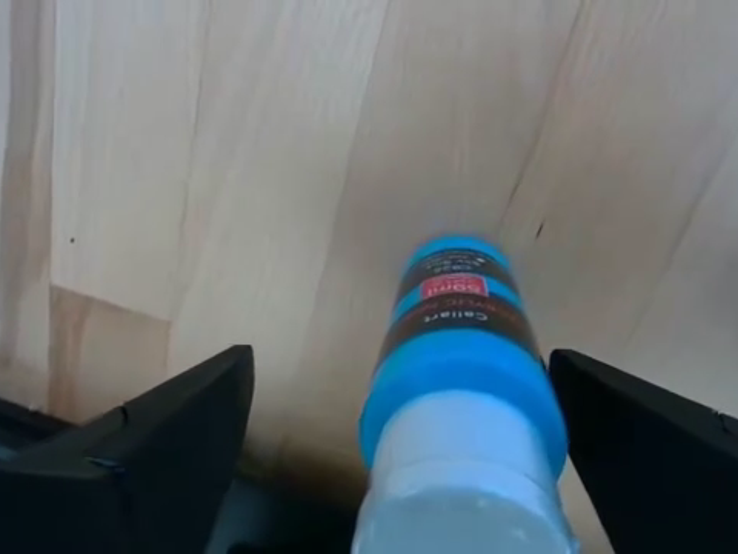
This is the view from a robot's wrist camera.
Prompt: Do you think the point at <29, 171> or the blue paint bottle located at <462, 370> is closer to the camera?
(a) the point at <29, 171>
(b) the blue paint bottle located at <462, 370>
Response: b

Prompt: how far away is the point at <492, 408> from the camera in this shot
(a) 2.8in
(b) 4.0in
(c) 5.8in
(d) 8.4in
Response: a

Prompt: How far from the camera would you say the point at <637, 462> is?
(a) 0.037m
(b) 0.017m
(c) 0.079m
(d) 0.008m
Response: c

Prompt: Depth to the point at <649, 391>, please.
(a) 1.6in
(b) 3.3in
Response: b

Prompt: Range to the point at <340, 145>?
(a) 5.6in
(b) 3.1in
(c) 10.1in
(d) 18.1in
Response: a

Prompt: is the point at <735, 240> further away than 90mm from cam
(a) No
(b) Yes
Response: b

